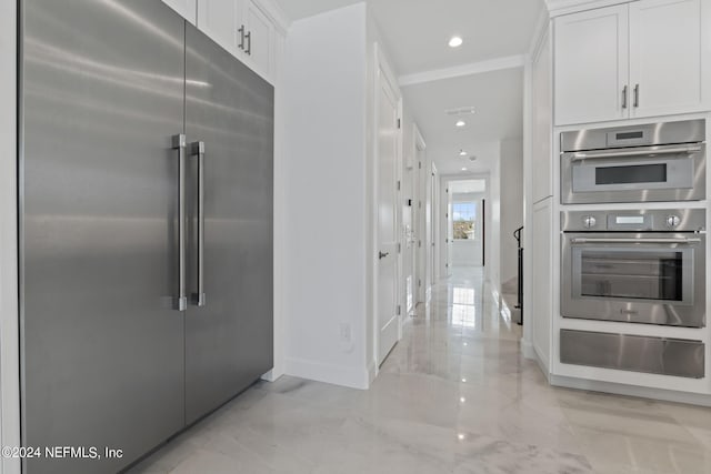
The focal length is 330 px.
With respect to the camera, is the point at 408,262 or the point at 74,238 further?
the point at 408,262

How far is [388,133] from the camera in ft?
9.68

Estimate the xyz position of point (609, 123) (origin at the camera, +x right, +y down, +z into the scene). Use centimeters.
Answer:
(166, -74, 219)

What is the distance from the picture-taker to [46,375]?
109 cm

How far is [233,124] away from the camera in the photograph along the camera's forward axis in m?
1.94

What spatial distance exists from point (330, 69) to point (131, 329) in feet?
6.61

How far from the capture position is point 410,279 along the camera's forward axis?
4.36 m

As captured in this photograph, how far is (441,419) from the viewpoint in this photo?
1.90 meters

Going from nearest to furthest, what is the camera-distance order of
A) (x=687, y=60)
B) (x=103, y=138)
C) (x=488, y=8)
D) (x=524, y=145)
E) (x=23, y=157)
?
(x=23, y=157), (x=103, y=138), (x=687, y=60), (x=488, y=8), (x=524, y=145)

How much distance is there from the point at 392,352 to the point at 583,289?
159 cm

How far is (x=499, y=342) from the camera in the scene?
130 inches

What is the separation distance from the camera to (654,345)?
2.09m

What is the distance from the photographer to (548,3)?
2256mm

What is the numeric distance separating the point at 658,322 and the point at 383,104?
8.06 ft

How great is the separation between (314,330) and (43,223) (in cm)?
170

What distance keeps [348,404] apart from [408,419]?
1.25 ft

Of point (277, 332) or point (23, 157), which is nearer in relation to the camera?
point (23, 157)

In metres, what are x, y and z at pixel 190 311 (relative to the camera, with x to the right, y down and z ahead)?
(-0.81, 0.37, 1.64)

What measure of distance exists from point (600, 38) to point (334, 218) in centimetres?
211

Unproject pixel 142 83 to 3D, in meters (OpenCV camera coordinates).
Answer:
(-0.88, -0.63, 1.38)

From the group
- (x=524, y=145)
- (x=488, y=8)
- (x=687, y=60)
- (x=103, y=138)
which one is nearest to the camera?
(x=103, y=138)

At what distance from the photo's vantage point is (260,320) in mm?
2203

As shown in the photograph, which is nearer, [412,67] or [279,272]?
[279,272]
